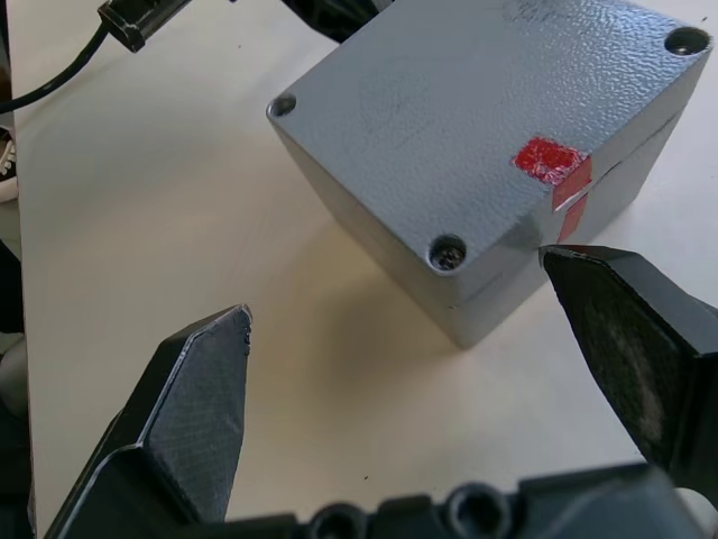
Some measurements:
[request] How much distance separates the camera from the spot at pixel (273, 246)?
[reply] The depth is 17.0 centimeters.
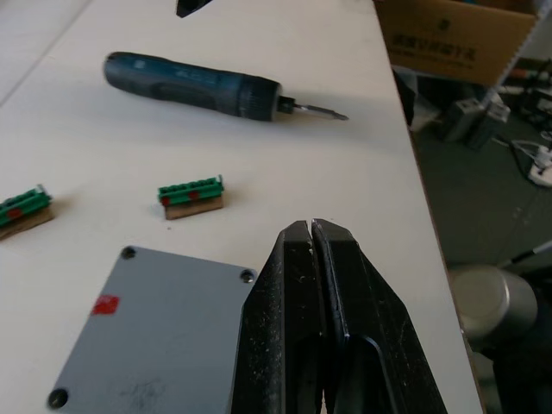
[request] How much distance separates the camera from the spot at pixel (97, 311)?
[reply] The depth is 15.4 centimeters.
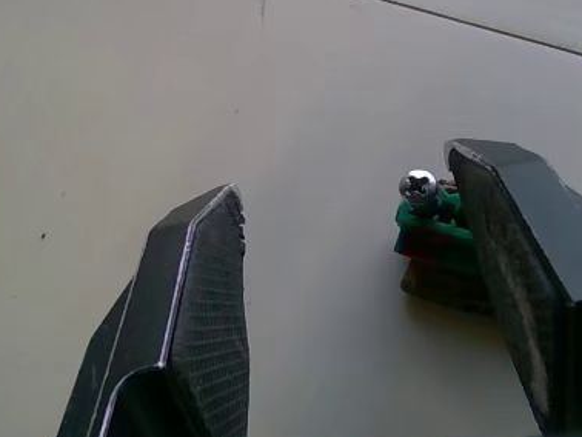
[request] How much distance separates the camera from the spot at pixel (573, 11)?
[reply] The depth is 13.5 centimeters.
